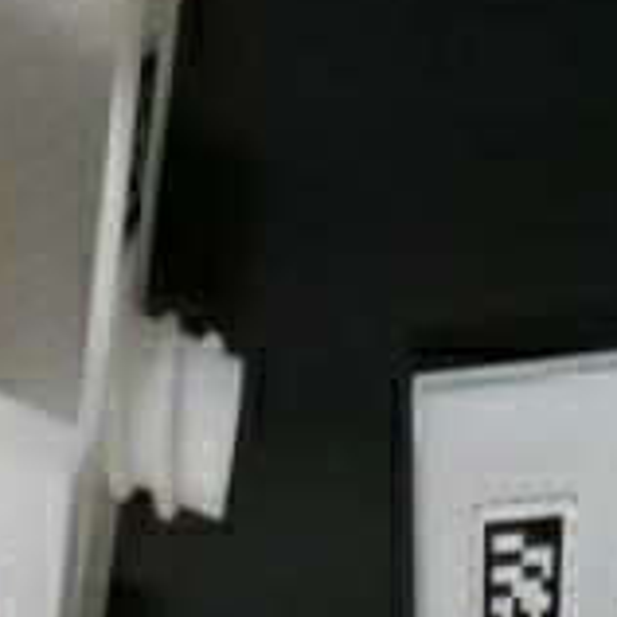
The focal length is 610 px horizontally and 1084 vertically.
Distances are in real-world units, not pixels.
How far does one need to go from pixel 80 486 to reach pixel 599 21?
0.13 meters

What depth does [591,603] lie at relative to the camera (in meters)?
0.16

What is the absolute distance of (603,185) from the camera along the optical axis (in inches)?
6.29

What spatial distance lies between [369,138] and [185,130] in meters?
0.04

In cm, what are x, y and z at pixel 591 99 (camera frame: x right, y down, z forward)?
(6.9, -2.9, 15.7)

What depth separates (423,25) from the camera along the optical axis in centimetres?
15.1

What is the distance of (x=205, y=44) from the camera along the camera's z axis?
0.15 metres

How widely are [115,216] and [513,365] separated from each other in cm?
10.4

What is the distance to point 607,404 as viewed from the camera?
156 mm

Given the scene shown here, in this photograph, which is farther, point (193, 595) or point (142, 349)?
point (193, 595)

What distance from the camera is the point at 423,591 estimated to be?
0.16 metres

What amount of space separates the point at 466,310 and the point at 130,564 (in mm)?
98

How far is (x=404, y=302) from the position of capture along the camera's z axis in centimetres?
16.1

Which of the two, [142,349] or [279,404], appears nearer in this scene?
[142,349]

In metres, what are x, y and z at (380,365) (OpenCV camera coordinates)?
(0.019, 0.008, 0.163)

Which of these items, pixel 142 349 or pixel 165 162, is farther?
pixel 165 162

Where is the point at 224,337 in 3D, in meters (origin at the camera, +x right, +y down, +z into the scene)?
(-0.022, 0.004, 0.159)

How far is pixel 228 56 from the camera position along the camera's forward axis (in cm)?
14.9

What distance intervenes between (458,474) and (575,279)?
0.04 meters

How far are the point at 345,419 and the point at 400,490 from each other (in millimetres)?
19

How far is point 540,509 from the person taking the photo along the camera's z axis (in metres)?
0.16
